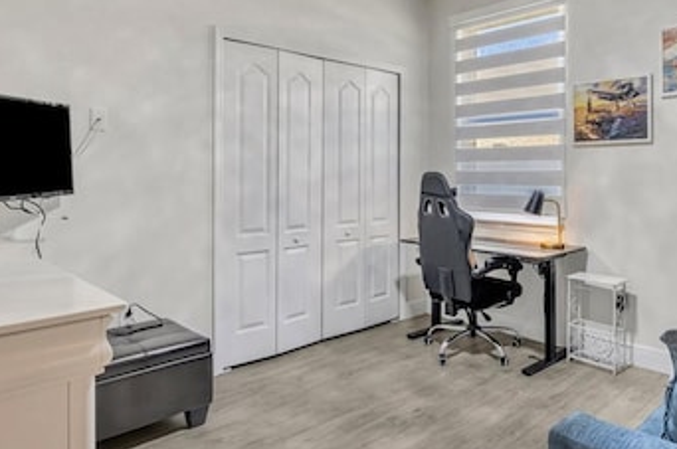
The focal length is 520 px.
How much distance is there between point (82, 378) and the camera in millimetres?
1184

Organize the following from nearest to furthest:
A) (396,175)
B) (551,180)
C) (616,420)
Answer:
1. (616,420)
2. (551,180)
3. (396,175)

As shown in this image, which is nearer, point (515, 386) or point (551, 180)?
point (515, 386)

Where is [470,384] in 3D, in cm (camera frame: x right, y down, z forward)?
(78, 91, 300)

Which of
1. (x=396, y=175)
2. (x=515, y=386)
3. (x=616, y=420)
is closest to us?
(x=616, y=420)

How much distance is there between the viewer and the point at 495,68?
12.4ft

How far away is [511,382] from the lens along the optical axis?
118 inches

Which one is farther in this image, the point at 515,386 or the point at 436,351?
the point at 436,351

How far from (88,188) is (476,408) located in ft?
7.51

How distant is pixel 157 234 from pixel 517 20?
9.29ft

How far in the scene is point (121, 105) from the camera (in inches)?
118

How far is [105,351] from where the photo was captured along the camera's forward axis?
4.00 feet

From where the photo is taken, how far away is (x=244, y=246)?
138 inches

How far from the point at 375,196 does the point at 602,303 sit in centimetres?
184

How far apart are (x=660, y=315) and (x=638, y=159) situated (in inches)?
38.2

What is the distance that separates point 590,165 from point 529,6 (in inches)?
49.0

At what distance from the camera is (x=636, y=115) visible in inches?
115

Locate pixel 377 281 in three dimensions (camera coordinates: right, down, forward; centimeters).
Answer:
(34, 44, 418)

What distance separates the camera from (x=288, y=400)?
3.01 metres

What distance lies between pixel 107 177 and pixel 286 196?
1.06 metres

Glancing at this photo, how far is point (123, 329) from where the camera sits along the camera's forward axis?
289 cm

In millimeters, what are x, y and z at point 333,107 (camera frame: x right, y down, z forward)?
(-7, -862, 3787)

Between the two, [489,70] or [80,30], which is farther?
[489,70]
